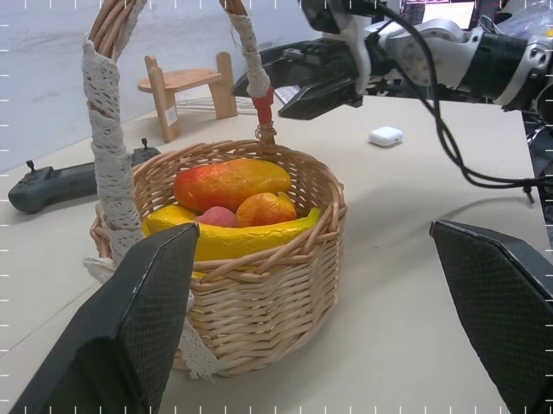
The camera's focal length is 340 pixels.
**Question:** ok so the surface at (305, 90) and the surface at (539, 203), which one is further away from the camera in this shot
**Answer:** the surface at (539, 203)

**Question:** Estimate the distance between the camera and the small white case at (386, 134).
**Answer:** ~56.5 cm

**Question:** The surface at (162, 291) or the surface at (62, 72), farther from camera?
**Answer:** the surface at (62, 72)

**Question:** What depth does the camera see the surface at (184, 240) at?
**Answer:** ~9.3 cm

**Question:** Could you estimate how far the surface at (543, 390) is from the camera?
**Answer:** ~6.1 cm

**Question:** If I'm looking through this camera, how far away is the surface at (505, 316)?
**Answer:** ~7.0 cm

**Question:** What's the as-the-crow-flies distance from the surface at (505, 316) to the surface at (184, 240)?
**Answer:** ~7.8 cm

